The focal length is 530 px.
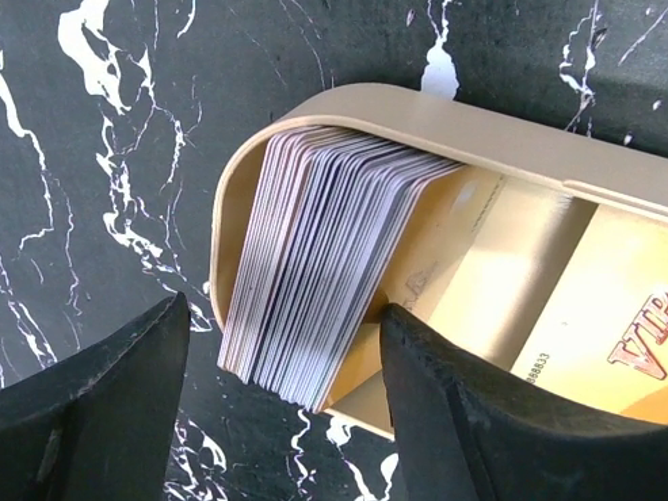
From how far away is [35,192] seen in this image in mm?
237

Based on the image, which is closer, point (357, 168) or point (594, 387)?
point (357, 168)

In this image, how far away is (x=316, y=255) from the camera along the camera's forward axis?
0.424 feet

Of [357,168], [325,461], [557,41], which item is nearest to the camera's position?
[357,168]

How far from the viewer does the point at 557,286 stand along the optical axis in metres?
0.156

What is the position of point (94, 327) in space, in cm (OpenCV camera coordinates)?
(-12.9, 4.1, 27.5)

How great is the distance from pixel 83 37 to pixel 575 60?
0.534ft

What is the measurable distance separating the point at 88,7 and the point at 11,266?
16.0 cm

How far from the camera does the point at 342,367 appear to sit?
14.5cm

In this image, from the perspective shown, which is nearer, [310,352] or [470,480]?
[470,480]

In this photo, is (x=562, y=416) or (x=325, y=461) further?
(x=325, y=461)

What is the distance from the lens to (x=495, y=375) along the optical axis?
9.5cm

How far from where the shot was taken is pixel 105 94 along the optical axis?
0.641ft

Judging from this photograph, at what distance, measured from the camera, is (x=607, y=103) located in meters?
0.146

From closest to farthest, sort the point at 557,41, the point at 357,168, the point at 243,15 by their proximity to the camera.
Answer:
the point at 357,168, the point at 557,41, the point at 243,15

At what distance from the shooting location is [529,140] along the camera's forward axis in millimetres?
133

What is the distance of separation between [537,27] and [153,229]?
0.530 feet

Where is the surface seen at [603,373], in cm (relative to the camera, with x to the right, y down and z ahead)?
(7.9, 3.6, 16.3)

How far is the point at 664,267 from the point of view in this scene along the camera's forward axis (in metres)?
0.143

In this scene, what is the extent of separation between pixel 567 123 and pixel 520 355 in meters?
0.071

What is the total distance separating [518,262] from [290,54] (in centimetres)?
9.6

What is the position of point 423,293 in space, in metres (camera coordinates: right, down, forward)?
(0.027, 0.013, 0.164)

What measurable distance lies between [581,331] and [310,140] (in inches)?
3.85
